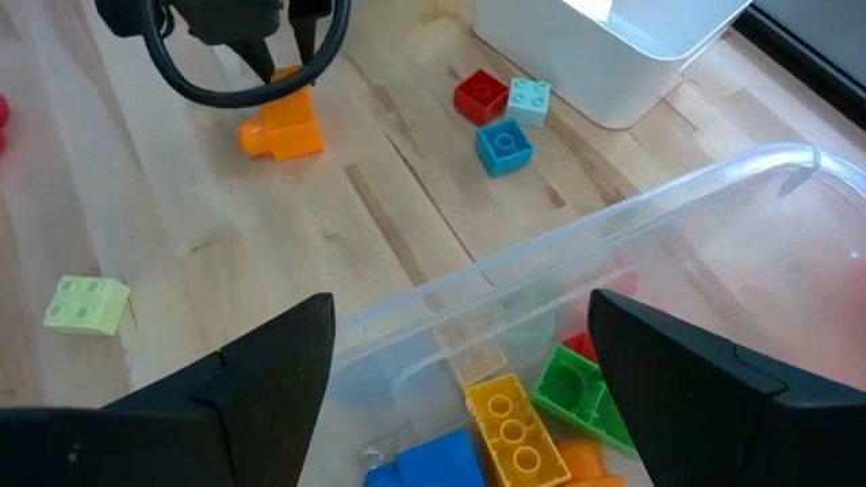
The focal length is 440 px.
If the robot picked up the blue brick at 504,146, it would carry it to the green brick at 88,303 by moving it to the left in the frame.
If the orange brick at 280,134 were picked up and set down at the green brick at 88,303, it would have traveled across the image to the left.
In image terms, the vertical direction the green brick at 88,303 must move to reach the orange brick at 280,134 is up.
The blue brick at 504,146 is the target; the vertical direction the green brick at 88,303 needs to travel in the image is up.
